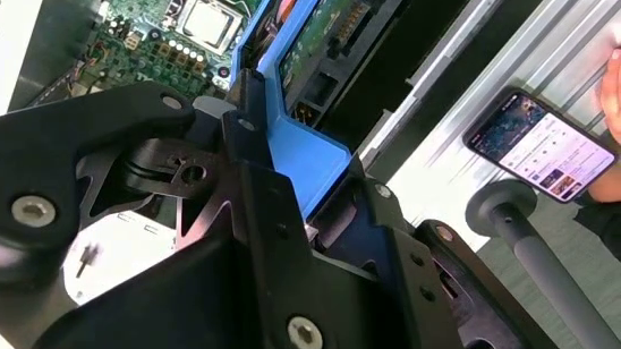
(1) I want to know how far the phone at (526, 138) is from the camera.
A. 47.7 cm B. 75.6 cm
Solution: A.
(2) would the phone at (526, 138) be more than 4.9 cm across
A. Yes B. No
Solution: A.
